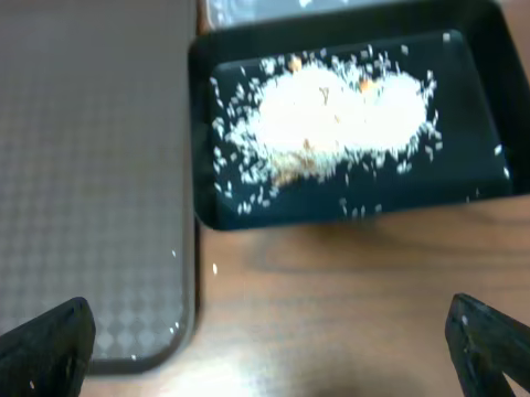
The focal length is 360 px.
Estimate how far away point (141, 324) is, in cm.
29.3
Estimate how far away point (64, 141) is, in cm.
34.6
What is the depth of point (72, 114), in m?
0.35
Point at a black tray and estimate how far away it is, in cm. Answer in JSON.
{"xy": [454, 33], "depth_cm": 33.4}
